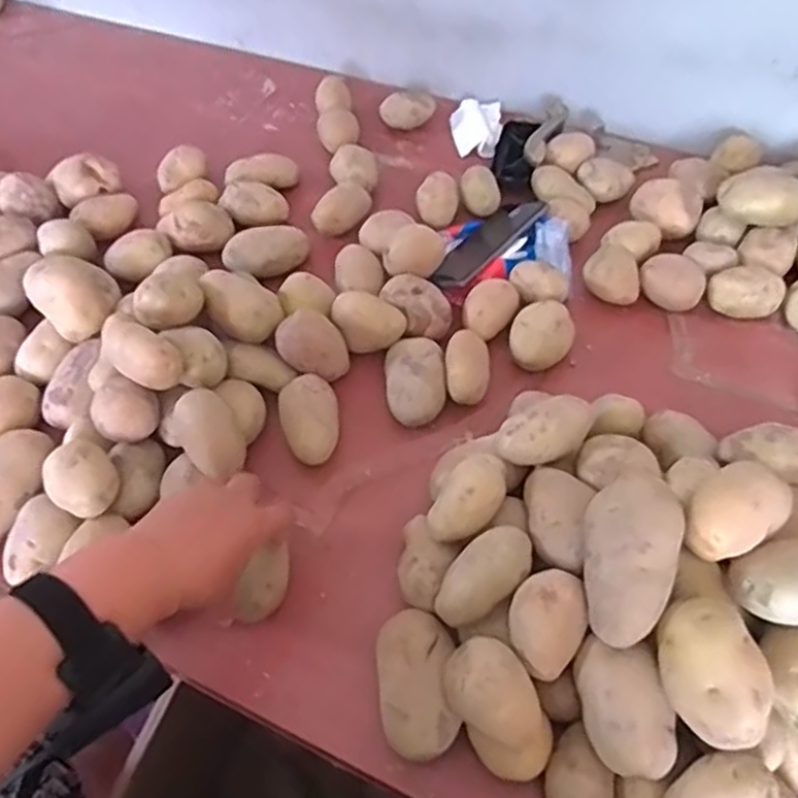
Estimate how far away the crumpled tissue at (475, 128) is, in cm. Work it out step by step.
Endpoints: (465, 98), (465, 157)
Physical size ≈ 7.4 cm
Apparent size = 157 - 98 = 59 px
Focal length ≈ 710 px
Distance from the camera = focal length × physical size / apparent size = 710 × 7.4 / 59 = 89.1 cm
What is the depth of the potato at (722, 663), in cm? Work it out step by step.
Endpoints: (672, 602), (754, 747)
Physical size ≈ 9.9 cm
Apparent size = √((754 - 672)² + (747 - 602)²) = 167 px
Distance from the camera = focal length × physical size / apparent size = 710 × 9.9 / 167 = 42.1 cm
